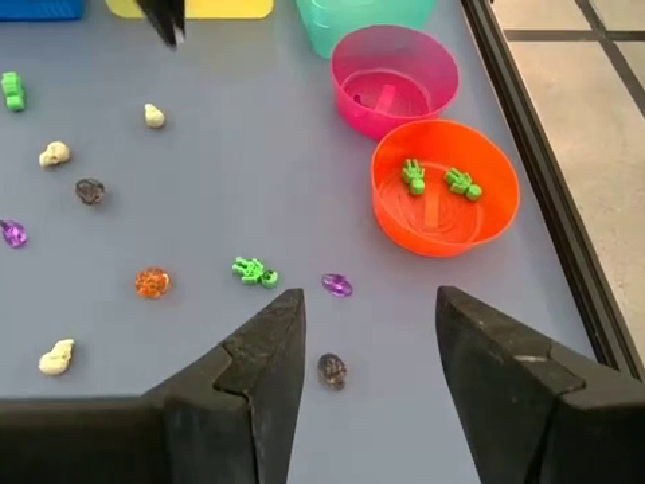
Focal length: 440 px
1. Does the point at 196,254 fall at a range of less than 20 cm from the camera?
no
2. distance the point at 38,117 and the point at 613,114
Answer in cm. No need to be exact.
186 cm
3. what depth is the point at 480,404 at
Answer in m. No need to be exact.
0.08 m
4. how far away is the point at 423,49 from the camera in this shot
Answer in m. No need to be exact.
0.42 m
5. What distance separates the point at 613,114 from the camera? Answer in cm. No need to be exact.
162 cm
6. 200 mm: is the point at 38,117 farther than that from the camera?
yes
